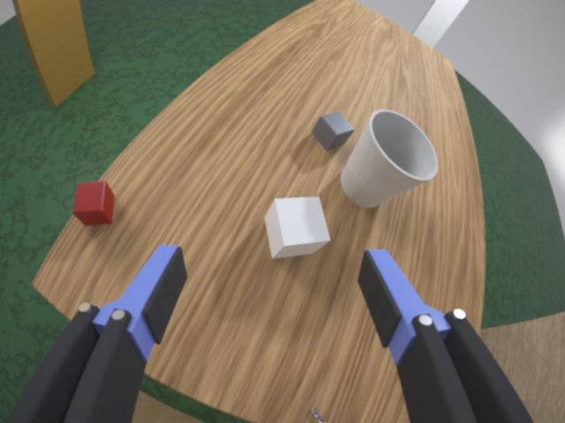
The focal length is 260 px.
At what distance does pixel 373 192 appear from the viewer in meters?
0.248

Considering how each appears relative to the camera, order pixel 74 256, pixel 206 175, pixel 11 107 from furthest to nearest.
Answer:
pixel 11 107
pixel 206 175
pixel 74 256

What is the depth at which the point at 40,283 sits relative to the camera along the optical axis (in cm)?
15.6

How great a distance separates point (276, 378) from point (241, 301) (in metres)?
0.074

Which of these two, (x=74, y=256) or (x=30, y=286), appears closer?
(x=74, y=256)

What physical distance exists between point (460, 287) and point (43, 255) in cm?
143.1

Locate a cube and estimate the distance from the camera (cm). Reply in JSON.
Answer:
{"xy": [94, 204], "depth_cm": 17.5}

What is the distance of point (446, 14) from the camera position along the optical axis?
4.103 ft

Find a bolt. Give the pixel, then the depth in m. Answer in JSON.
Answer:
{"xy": [318, 415], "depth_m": 0.175}

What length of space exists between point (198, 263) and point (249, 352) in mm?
88

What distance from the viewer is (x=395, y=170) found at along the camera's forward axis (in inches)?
8.09

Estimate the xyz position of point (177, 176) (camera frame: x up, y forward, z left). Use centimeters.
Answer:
(3.4, 23.9, 10.2)

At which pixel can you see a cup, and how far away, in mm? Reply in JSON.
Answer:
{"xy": [377, 171], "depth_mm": 222}

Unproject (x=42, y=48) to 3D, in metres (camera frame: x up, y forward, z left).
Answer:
(0.888, 0.767, 1.300)

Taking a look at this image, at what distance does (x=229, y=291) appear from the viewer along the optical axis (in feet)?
0.684

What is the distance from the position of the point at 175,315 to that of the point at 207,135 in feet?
0.611

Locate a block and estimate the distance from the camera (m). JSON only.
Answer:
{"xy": [296, 226], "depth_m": 0.205}

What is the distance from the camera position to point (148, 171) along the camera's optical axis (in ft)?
0.761

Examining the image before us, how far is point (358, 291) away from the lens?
0.787 ft

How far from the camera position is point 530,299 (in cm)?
156.9

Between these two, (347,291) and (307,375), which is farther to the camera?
(347,291)
